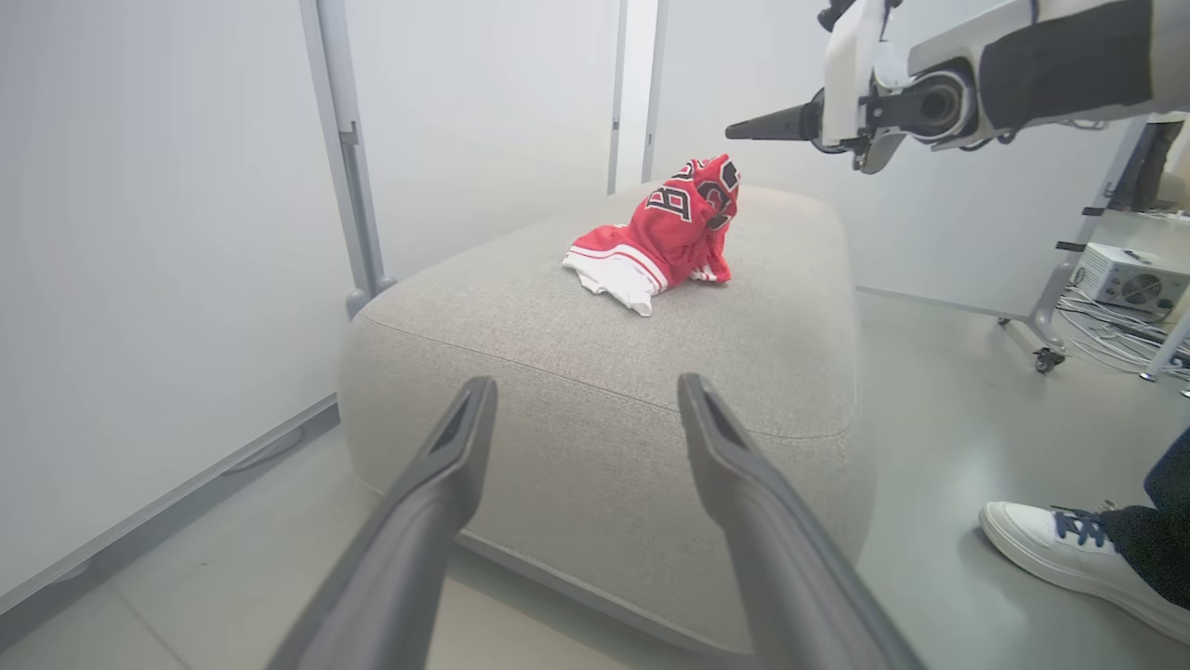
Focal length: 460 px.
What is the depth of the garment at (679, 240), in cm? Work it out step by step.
True size ≈ 16.4 cm
Edges: (606, 292), (736, 201)
Size in pixels = sqrt((736 - 606)^2 + (292 - 201)^2) = 159 px
Distance from the camera = focal length * true size / size in pixels = 460 * 16.4 / 159 = 47.4 cm
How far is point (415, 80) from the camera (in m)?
0.750
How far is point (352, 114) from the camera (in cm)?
66.4
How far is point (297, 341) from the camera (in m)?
0.672
